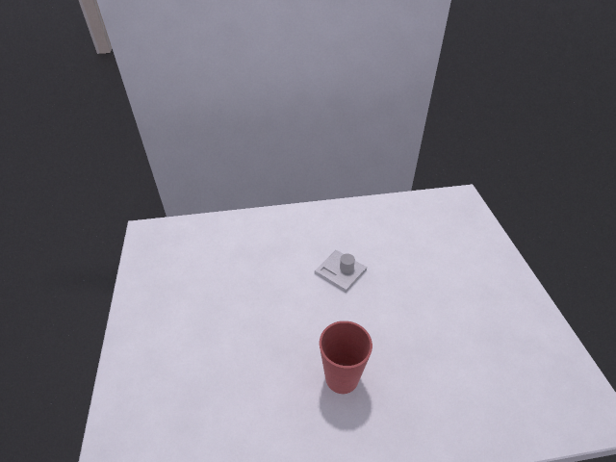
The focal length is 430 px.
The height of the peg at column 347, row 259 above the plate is 0.9 inches.
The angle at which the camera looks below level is 45°.
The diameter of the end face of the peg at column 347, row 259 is 1.0 inches.
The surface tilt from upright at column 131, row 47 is 0°.
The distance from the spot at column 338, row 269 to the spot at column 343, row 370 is 9.6 inches.
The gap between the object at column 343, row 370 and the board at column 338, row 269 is 5.0 inches.
